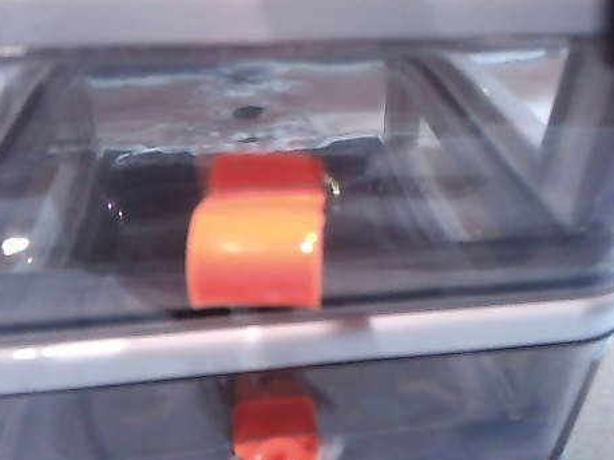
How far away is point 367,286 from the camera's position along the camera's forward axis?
0.417 ft

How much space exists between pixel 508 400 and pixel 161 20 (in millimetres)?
115

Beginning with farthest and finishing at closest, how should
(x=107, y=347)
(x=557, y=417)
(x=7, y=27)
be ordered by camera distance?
1. (x=557, y=417)
2. (x=107, y=347)
3. (x=7, y=27)

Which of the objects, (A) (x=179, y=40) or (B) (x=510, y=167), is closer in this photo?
(A) (x=179, y=40)

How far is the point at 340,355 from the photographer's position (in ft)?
0.420

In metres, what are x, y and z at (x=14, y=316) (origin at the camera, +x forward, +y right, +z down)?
(0.122, -0.058, 0.017)

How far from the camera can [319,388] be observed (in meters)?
0.134

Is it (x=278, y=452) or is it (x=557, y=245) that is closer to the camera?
(x=278, y=452)

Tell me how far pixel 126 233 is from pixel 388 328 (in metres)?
0.057

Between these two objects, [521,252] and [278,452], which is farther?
[521,252]

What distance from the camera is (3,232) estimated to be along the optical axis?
124 mm

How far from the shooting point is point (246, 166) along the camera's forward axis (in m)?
0.111

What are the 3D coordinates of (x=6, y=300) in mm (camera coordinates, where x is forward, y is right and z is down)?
(122, -60, 14)

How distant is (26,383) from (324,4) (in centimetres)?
9.3

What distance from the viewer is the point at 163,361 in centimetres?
12.4

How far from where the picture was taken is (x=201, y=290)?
102 mm

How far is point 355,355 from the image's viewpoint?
129 millimetres

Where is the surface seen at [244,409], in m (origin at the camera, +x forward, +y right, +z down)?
(0.123, -0.013, 0.037)

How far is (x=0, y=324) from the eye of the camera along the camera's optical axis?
122mm

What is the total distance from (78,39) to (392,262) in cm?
7.3

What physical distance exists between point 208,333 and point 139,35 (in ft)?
0.189

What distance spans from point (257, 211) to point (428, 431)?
77mm

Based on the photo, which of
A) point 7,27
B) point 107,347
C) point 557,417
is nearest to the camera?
point 7,27
